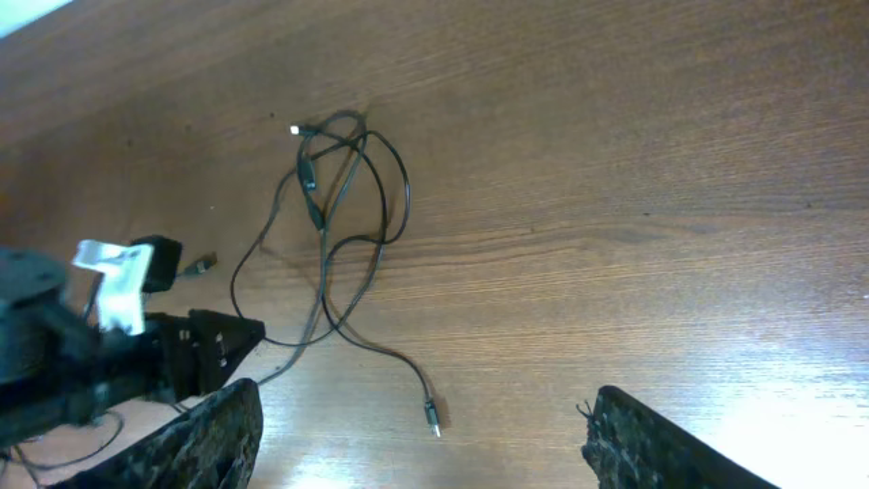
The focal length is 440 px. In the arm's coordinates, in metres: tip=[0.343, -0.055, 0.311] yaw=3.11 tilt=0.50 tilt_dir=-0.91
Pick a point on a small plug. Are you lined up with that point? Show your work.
Small plug: pixel (429, 402)
Going straight down, the gripper lands at: (548, 265)
Offset right in the image ≈ -0.113 m
Offset up in the image ≈ -0.145 m
Image right, in the arm's axes = (cos(yaw), sin(yaw)) = (cos(3.11), sin(3.11)) = (-1.000, 0.032)
Image up, in the arm's axes = (-sin(yaw), cos(yaw)) = (-0.032, -1.000)
Move = offset right × image right + offset up × image up = -0.113 × (-1.000, 0.032) + (-0.145) × (-0.032, -1.000) = (0.118, 0.141) m
Goal = tip + move = (0.343, -0.055) + (0.118, 0.141) = (0.461, 0.086) m
Length of the move = √(0.118² + 0.141²) = 0.184 m
Lined up (within 0.02 m)? 0.184 ≥ 0.02, so no
